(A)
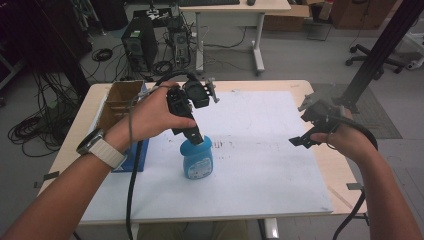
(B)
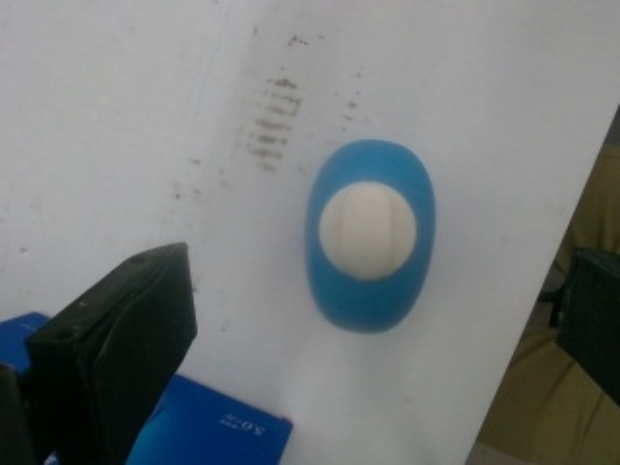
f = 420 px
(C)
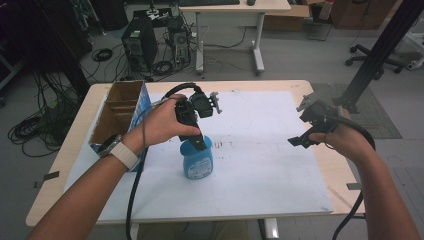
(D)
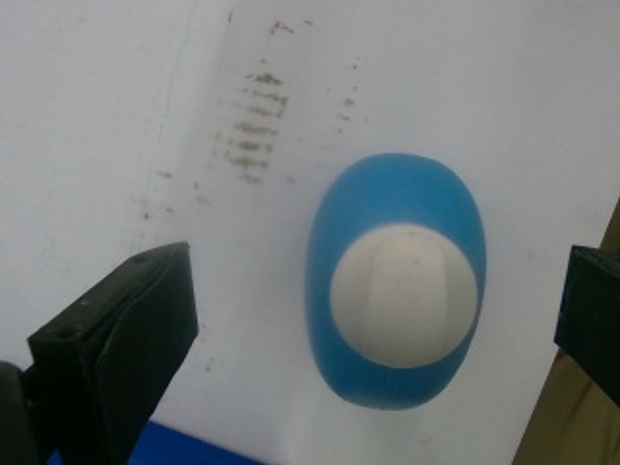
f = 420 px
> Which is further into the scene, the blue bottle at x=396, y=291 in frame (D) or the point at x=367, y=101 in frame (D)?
point at x=367, y=101 in frame (D)
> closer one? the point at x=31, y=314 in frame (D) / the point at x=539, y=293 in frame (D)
point at x=539, y=293 in frame (D)
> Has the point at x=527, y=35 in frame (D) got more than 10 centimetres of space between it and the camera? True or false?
true
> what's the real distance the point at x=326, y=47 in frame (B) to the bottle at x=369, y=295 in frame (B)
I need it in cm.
23.3
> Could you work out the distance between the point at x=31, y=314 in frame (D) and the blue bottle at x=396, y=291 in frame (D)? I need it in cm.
32.2
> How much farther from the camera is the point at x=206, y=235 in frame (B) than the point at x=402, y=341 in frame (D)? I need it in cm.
25.9
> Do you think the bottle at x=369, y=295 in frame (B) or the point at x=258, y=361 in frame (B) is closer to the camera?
bottle at x=369, y=295 in frame (B)
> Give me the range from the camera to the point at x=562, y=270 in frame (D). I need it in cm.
26.5
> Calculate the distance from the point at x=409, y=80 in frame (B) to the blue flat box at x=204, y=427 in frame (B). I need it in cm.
30.1
